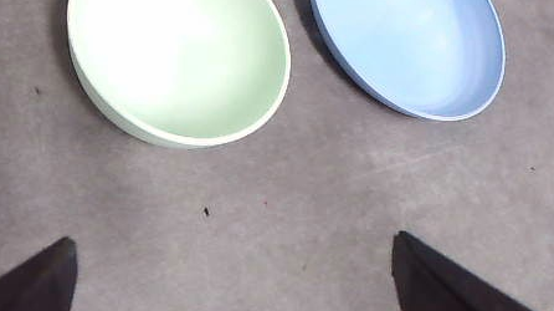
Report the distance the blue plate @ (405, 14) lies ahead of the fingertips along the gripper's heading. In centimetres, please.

Still 39.2 centimetres.

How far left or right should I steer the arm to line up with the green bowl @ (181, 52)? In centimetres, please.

Roughly 3.8 centimetres left for the green bowl @ (181, 52).

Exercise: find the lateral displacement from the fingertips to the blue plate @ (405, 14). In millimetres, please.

Probably 148 millimetres right.

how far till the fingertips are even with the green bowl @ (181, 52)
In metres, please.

0.263 metres or so.

